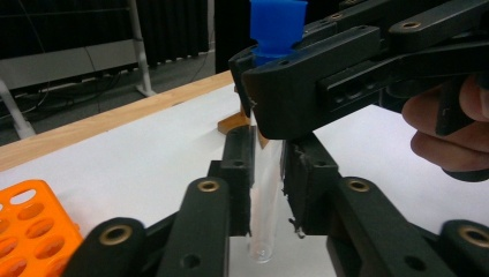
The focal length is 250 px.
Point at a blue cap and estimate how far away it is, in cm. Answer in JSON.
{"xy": [277, 14], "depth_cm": 6.4}
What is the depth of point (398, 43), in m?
0.071
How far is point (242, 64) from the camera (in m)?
0.086
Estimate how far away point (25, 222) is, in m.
0.190
